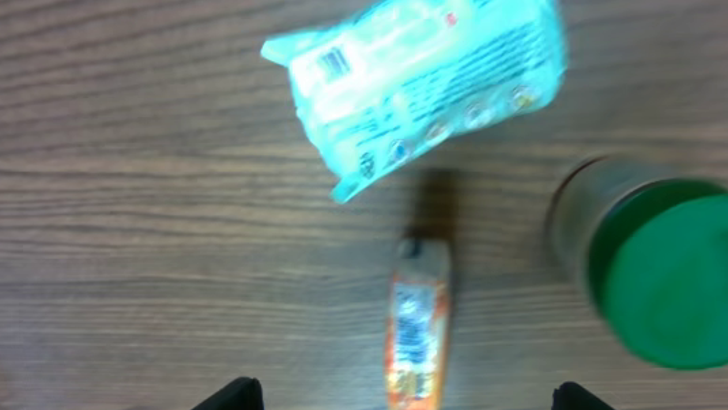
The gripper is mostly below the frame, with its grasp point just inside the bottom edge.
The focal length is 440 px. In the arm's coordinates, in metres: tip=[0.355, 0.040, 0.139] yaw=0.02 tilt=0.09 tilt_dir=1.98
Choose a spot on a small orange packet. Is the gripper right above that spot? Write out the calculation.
Small orange packet: pixel (419, 309)
Spot straight below the gripper: (422, 212)
Gap right in the image ≈ -0.001 m
Gap up in the image ≈ -0.026 m
Image right, in the arm's axes = (cos(yaw), sin(yaw)) = (cos(0.02), sin(0.02)) = (1.000, 0.020)
Image up, in the arm's axes = (-sin(yaw), cos(yaw)) = (-0.020, 1.000)
Move = gap right × image right + gap up × image up = -0.001 × (1.000, 0.020) + (-0.026) × (-0.020, 1.000) = (0.000, -0.026) m
New position = tip + move = (0.355, 0.040) + (0.000, -0.026) = (0.355, 0.014) m
Distance to move = √(0.000² + (-0.026)²) = 0.026 m
Lined up (within 0.02 m)? 0.026 ≥ 0.02, so no
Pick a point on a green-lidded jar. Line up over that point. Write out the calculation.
Green-lidded jar: pixel (679, 254)
Spot straight below the gripper: (422, 212)
Gap right in the image ≈ 0.085 m
Gap up in the image ≈ 0.013 m, after correcting for the viewing angle (in raw pixels, the point is below the landing spot)
Image right, in the arm's axes = (cos(yaw), sin(yaw)) = (cos(0.02), sin(0.02)) = (1.000, 0.020)
Image up, in the arm's axes = (-sin(yaw), cos(yaw)) = (-0.020, 1.000)
Move = gap right × image right + gap up × image up = 0.085 × (1.000, 0.020) + 0.013 × (-0.020, 1.000) = (0.085, 0.015) m
New position = tip + move = (0.355, 0.040) + (0.085, 0.015) = (0.440, 0.055) m
Distance to move = √(0.085² + 0.015²) = 0.086 m
Lined up already (within 0.02 m)? 0.086 ≥ 0.02, so no
